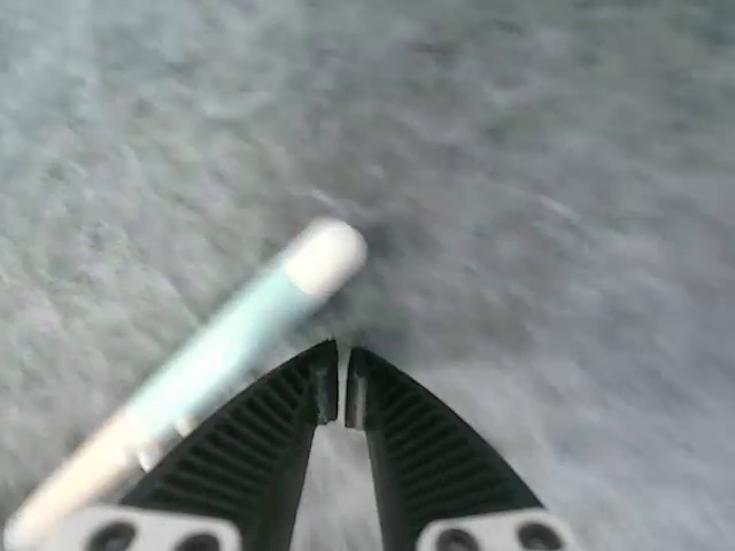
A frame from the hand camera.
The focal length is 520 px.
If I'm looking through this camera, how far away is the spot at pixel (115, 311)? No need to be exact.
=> 13 cm.
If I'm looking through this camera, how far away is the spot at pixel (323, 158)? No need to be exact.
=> 11 cm.
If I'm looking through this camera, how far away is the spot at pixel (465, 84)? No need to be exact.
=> 10 cm.
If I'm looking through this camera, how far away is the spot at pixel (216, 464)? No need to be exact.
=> 9 cm.
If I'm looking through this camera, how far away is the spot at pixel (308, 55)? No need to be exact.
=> 10 cm.
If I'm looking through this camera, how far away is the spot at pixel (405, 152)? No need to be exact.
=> 10 cm.
